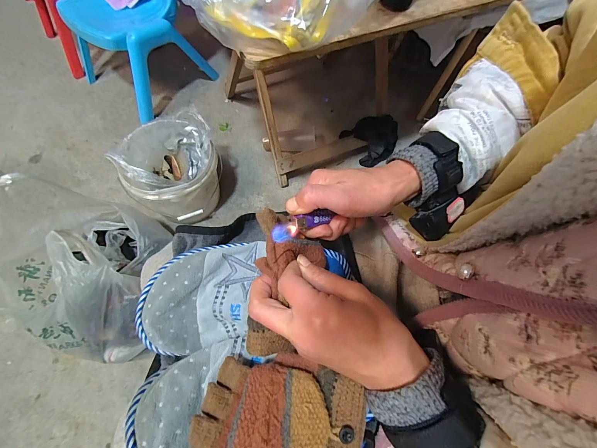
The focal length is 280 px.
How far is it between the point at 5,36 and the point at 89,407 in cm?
154.3

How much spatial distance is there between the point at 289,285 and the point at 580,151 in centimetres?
17.6

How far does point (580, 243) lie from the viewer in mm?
145

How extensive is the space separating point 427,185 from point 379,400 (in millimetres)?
177

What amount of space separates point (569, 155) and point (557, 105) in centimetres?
9.6

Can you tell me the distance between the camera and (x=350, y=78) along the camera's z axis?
3.666ft

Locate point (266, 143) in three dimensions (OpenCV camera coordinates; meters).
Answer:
(-0.111, -0.280, 0.989)

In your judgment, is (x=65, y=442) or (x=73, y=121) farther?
(x=73, y=121)

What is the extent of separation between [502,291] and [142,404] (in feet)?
0.91

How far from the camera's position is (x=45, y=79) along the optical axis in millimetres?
1139

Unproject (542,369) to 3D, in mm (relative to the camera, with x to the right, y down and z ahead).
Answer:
(135, 81, 156)

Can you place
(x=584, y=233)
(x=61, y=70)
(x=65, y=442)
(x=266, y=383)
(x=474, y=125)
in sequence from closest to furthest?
(x=584, y=233)
(x=266, y=383)
(x=474, y=125)
(x=65, y=442)
(x=61, y=70)

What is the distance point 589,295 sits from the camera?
134 mm

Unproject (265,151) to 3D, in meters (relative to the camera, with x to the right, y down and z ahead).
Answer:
(-0.116, -0.258, 1.004)

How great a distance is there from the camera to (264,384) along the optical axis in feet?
0.70

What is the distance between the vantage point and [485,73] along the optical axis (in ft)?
0.84

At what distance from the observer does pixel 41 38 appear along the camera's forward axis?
1255mm

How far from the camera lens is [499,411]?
0.572 feet

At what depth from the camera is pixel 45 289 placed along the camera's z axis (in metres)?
0.65

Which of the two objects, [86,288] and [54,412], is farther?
[54,412]

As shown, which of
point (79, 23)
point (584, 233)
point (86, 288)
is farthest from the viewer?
point (79, 23)

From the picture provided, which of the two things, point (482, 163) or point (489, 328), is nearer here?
point (489, 328)

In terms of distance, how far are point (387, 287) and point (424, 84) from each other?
1.06 metres
